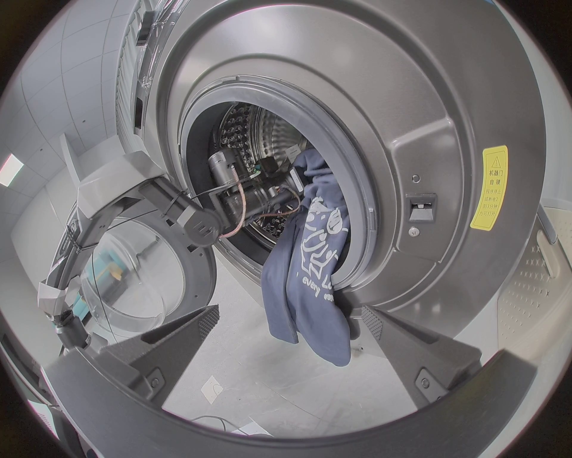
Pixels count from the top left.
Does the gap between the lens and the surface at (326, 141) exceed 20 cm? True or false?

false

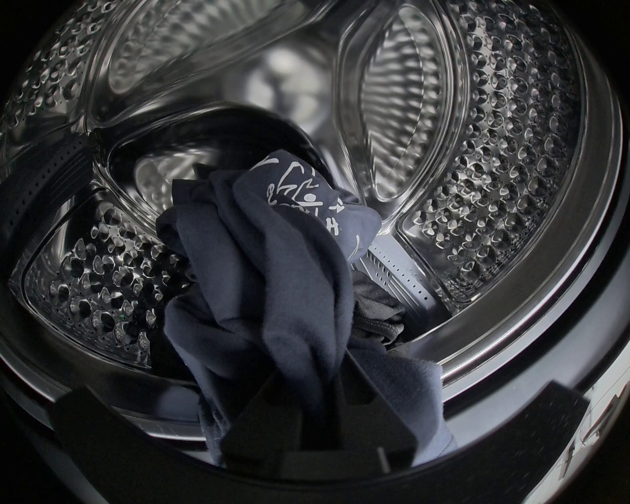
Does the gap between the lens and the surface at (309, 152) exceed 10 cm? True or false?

true

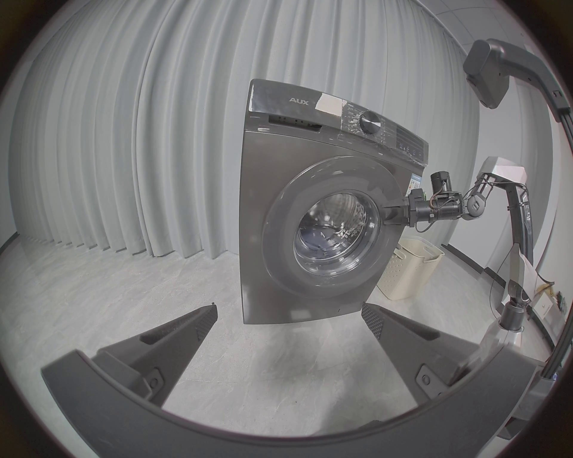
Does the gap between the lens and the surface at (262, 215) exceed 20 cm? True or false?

true

